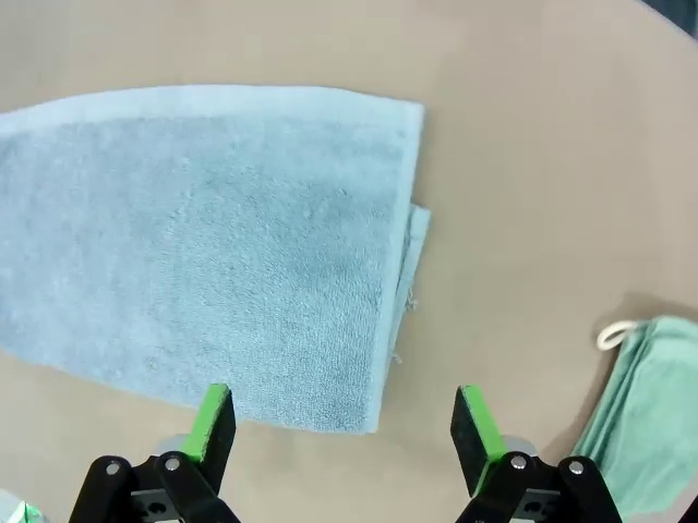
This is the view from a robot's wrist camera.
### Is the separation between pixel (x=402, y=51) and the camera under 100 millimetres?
Nope

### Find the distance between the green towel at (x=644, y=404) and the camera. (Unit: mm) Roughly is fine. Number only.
208

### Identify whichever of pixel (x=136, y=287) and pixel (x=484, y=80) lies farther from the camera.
pixel (x=136, y=287)

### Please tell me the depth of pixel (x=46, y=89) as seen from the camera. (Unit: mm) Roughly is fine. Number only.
191

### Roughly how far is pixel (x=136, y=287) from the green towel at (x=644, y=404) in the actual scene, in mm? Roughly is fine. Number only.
349

